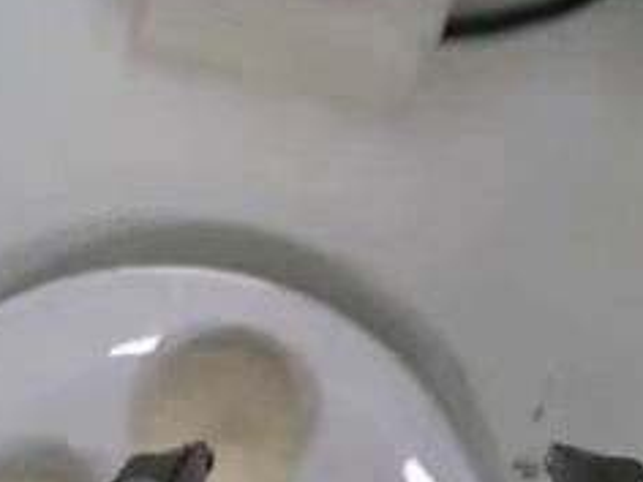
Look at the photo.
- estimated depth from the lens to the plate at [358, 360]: 42cm.
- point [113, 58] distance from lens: 43cm.
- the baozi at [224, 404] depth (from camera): 41cm.
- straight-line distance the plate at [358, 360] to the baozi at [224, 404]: 6cm.
